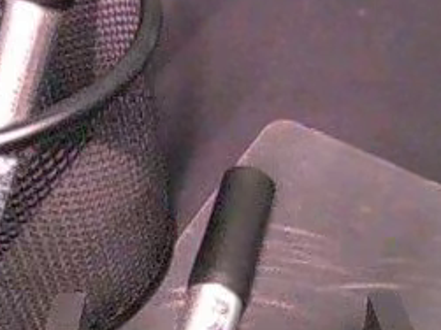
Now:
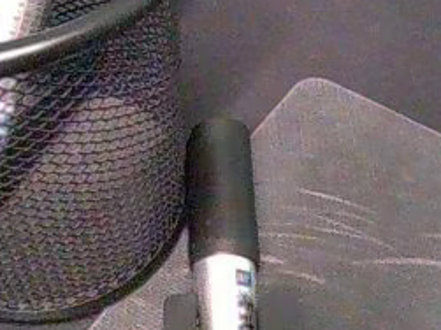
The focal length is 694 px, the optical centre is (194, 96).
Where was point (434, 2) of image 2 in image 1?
[402, 42]
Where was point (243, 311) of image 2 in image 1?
out of view
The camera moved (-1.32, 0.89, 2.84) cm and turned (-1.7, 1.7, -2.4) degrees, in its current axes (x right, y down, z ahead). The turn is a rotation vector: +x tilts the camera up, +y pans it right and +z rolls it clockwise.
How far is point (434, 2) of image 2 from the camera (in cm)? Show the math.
Match in image 1: (402, 42)
Lens distortion: small
With the camera's turn undone = (402, 42) rotated by (1.7, -1.7, 2.4) degrees = (383, 30)
Parallax in x = 383 − 434 = -51 px
Pixels from centre = 383 − 194 = 189 px
Depth = (focal length × move right − pixels from centre × move ahead) ÷ parallax = (694 × (-1.32) − 189 × 2.84) ÷ (-51) = (-916.08 − 536.76) ÷ (-51) = -1452.84 ÷ (-51) = 28.5 cm
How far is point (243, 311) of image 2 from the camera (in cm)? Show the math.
Match in image 1: out of view, so can't triangulate
Depth by eye ≈ 15.3 cm
